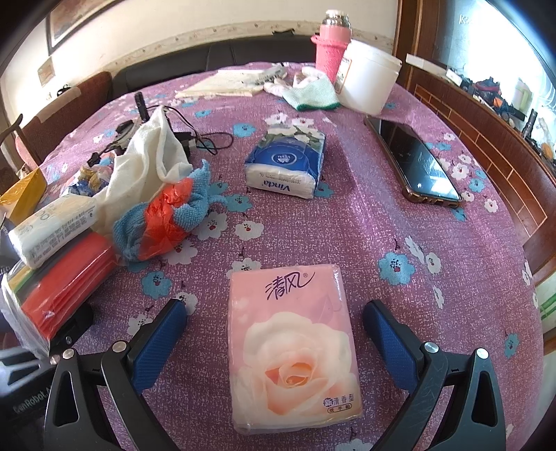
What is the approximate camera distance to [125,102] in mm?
399

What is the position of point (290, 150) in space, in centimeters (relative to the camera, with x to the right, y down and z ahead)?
(1.2, -6.9, 15.4)

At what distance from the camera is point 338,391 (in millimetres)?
67

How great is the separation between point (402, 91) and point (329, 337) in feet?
1.33

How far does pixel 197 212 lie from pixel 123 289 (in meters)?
0.07

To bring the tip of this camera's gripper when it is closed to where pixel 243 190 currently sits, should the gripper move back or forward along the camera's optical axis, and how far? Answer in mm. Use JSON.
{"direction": "forward", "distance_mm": 34}

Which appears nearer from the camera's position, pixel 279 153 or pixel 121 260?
pixel 121 260

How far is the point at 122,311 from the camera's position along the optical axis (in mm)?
106

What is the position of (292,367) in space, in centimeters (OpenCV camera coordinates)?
(0.7, 5.1, 7.4)

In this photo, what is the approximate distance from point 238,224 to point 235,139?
119mm

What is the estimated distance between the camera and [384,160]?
0.626 ft

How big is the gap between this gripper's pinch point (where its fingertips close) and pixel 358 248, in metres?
0.06

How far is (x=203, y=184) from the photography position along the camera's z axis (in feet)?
0.42

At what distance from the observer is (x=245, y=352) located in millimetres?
78

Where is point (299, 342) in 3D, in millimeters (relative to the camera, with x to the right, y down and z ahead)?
(10, 42, 80)

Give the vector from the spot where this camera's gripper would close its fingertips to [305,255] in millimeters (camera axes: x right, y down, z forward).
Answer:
(18, -27, 1)

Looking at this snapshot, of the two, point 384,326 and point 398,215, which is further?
point 398,215

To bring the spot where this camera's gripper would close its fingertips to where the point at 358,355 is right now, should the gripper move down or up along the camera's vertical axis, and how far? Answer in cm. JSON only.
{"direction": "down", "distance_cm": 2.5}

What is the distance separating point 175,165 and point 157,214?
0.137ft

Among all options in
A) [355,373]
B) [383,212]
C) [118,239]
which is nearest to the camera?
[355,373]

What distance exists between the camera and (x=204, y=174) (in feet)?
0.42

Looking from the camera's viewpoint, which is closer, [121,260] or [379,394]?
[379,394]

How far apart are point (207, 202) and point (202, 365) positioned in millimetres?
97

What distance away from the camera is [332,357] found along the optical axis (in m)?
0.08

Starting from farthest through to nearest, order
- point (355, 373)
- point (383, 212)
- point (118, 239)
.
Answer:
point (383, 212), point (118, 239), point (355, 373)

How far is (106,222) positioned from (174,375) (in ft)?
0.35

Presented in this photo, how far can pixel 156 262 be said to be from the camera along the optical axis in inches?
5.01
